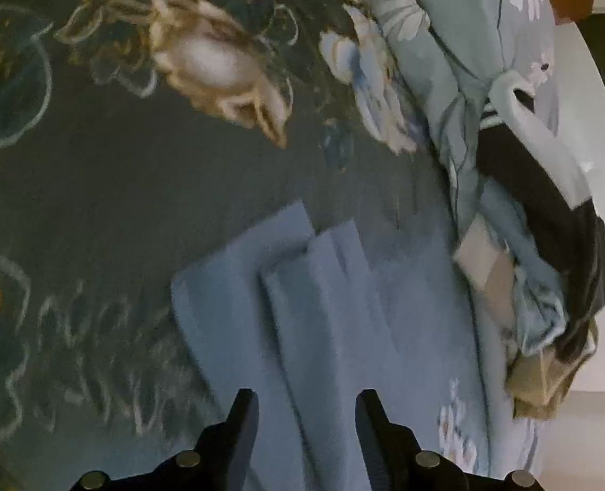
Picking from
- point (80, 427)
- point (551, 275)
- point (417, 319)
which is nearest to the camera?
point (80, 427)

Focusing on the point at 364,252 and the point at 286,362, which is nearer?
the point at 286,362

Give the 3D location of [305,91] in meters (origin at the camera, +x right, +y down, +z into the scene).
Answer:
(0.002, -0.117, 0.226)

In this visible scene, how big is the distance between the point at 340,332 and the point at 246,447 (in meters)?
0.12

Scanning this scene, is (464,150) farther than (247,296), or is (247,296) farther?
(464,150)

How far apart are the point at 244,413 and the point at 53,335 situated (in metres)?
0.08

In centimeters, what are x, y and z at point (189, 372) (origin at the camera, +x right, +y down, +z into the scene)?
(-5.1, 5.5, 13.1)

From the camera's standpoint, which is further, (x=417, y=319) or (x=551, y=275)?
(x=551, y=275)

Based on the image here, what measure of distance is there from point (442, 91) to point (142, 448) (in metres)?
0.42

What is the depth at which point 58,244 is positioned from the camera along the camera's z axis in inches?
4.01

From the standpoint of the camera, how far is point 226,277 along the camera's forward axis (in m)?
0.15

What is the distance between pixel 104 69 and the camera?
124 mm

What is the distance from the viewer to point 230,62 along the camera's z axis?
18.2 centimetres

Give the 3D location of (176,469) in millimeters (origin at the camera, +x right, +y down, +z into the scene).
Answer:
(-33, 55, 64)

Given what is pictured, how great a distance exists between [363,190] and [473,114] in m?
0.20

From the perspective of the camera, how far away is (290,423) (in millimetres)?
165

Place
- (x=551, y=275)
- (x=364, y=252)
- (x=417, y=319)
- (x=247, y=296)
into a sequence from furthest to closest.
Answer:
(x=551, y=275), (x=417, y=319), (x=364, y=252), (x=247, y=296)

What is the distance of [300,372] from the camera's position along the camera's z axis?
0.572 ft

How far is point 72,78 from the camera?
11.2cm

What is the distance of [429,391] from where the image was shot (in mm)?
288

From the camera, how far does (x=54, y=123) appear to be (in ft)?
0.34

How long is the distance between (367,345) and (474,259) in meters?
0.20

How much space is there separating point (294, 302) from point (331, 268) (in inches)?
1.42
